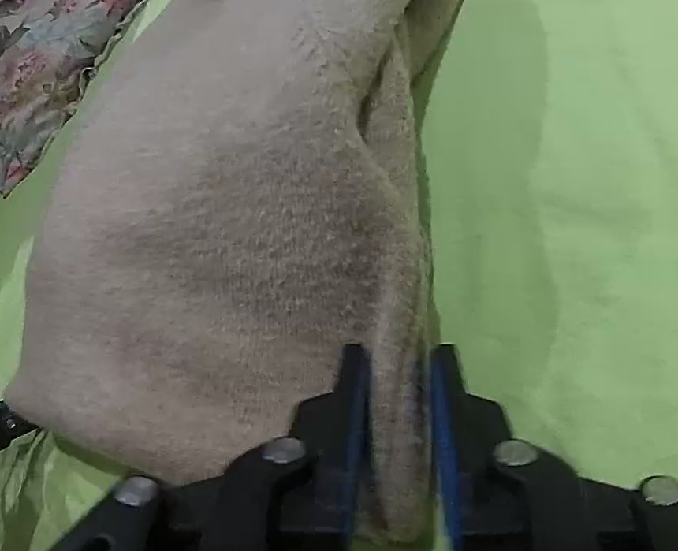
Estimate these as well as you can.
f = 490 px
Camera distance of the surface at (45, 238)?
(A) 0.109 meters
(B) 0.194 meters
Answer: B
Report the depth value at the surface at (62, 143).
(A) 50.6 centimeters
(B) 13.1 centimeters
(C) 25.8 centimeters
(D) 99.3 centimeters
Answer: A
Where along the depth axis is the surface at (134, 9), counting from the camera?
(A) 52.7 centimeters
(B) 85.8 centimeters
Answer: A
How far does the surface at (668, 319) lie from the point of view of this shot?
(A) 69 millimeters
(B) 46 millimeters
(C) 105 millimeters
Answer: C
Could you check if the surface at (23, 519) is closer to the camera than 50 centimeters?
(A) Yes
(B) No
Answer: A
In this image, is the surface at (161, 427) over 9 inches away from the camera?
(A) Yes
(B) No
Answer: B
